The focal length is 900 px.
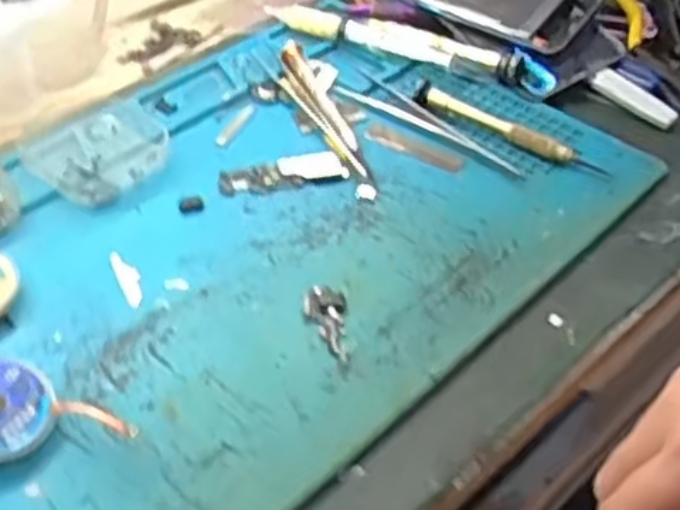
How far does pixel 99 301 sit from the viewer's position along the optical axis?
0.395 metres

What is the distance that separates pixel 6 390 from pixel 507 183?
263 mm

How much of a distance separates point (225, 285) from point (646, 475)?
0.630 ft

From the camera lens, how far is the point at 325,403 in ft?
1.191

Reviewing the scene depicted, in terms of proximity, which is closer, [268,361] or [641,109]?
[268,361]

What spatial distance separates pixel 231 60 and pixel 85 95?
88mm

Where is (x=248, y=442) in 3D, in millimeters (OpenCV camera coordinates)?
(-35, 72, 348)

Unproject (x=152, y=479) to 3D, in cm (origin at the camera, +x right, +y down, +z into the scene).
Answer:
(-7.0, 8.3, 33.3)

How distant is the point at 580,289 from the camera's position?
41.9 centimetres

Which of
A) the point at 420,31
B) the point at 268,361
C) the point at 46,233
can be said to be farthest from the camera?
the point at 420,31

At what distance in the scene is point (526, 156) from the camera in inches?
18.98

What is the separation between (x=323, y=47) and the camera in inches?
21.55

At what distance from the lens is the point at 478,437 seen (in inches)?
14.09

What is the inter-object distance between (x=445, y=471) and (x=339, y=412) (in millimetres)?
47

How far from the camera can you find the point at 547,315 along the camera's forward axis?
15.92 inches

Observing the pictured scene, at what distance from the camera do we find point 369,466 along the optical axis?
0.344 meters

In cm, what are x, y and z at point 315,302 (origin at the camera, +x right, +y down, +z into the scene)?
(-1.1, 2.1, 40.0)

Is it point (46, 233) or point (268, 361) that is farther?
point (46, 233)

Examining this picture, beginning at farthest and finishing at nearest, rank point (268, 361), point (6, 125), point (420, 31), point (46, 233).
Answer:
point (420, 31), point (6, 125), point (46, 233), point (268, 361)

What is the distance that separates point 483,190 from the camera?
0.461 m

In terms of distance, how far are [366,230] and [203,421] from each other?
0.434 feet

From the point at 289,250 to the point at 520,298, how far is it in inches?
4.28
